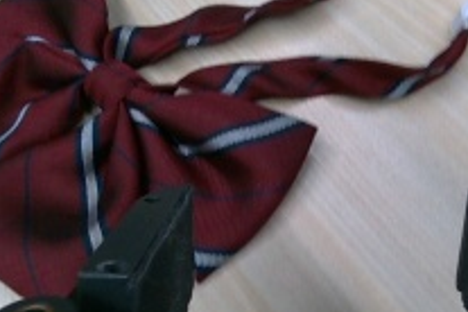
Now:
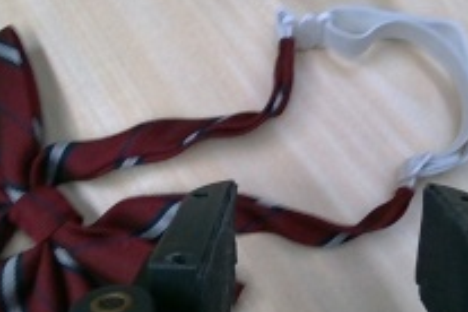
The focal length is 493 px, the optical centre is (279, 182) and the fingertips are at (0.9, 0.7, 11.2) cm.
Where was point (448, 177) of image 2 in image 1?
out of view
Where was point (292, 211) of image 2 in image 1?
[358, 60]
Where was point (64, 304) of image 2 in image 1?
[141, 161]
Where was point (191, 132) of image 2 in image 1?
[246, 12]
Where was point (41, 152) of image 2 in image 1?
[111, 32]
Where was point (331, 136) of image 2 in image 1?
[379, 12]
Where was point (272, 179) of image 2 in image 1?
[329, 50]
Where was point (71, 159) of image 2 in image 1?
[137, 40]
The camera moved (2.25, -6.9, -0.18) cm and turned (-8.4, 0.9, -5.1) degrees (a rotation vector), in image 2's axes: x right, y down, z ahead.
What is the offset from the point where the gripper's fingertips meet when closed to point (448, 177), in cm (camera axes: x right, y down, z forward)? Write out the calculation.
Match in image 1: out of view, so can't triangulate
Estimated depth ≈ 17.0 cm
Right of the camera = (x - centre x) · depth / focal length = (448 - 279) · 17.0 / 493 = 5.8 cm
Down from the camera = (y - centre y) · depth / focal length = (177 - 182) · 17.0 / 493 = -0.2 cm
Offset = (right, down, depth) - fingertips = (5.8, -0.2, 17.0) - (0.9, 0.7, 11.2) = (4.9, -0.9, 5.8) cm
Would closing now pinch that exact spot? no
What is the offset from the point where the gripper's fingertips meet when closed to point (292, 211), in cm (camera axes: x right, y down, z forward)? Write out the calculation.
Match in image 1: (358, 60)
Lens distortion: small
With the camera's turn undone = (358, 60) rotated by (8.4, -0.9, 5.1) degrees = (368, -12)
Shift in y = -12 - 211 = -223 px
Pixels from centre = -12 - 182 = -194 px
Depth = (focal length · move down - pixels from centre · move ahead) / shift = (493 · (-6.9) - (-194) · (-0.18)) / (-223) = (-3401.7 - 34.92) / (-223) = -3436.62 / (-223) = 15.4 cm
Right of the camera = (x - centre x) · depth / focal length = (292 - 279) · 15.4 / 493 = 0.4 cm
Down from the camera = (y - centre y) · depth / focal length = (211 - 182) · 15.4 / 493 = 0.9 cm
Offset = (right, down, depth) - fingertips = (0.4, 0.9, 15.4) - (0.9, 0.7, 11.2) = (-0.5, 0.2, 4.2) cm
Would closing now pinch that exact spot? no
